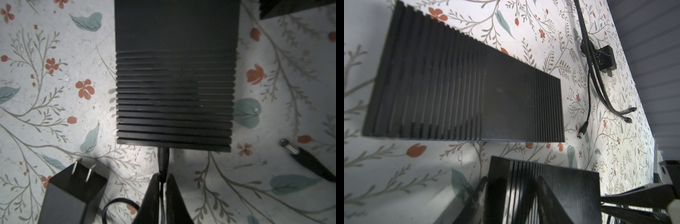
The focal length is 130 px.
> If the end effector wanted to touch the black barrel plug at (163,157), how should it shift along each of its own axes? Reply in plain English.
You'd move 0.1 centimeters to the right, 1.6 centimeters up and 0.6 centimeters forward.
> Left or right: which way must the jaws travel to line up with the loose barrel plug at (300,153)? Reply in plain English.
Pretty sure it's right.
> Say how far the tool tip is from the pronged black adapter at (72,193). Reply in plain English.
My estimate: 6.4 centimeters.
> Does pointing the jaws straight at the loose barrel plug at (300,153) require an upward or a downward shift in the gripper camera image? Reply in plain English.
Direction: up.
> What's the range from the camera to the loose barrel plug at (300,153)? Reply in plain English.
Roughly 8.1 centimeters from the viewpoint.
